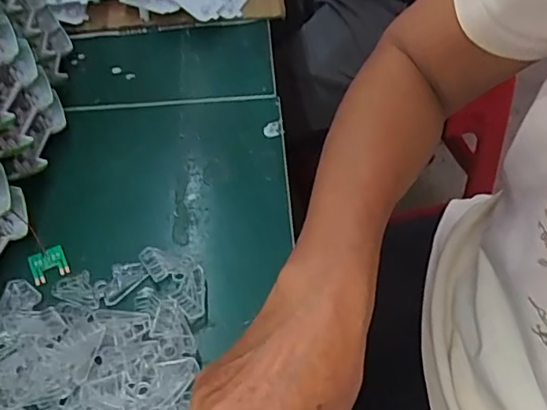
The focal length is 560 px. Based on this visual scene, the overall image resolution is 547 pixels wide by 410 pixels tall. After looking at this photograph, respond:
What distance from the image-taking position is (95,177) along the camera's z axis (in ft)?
1.549

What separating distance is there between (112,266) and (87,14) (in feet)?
1.134

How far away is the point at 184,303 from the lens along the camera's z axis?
1.254ft

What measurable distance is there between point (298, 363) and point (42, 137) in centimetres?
33.9

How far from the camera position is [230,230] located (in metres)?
0.427

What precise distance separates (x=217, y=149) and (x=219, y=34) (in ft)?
0.621

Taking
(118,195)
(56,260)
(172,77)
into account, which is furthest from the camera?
(172,77)

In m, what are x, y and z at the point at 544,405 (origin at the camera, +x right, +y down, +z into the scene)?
(0.177, 0.131, 0.367)

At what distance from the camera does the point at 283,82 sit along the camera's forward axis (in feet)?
2.625

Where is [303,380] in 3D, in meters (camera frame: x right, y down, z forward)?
(0.014, 0.079, 0.252)

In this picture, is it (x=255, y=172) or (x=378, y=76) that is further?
(x=255, y=172)

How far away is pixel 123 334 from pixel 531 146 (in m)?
0.272

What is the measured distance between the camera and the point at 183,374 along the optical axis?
33.6cm

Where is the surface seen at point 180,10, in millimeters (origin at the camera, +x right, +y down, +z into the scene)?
(-101, -211, 610)

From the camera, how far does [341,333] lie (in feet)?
0.867

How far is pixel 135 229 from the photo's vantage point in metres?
0.421

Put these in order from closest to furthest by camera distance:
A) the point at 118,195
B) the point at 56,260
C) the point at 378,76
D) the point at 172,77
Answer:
the point at 378,76 → the point at 56,260 → the point at 118,195 → the point at 172,77

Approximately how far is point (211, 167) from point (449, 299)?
224 mm

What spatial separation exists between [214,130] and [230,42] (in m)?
0.147

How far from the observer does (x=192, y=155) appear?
1.565 feet

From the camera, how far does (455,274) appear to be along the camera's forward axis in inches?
18.20

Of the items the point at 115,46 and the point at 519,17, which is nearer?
the point at 519,17

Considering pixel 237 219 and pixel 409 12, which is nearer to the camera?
pixel 409 12
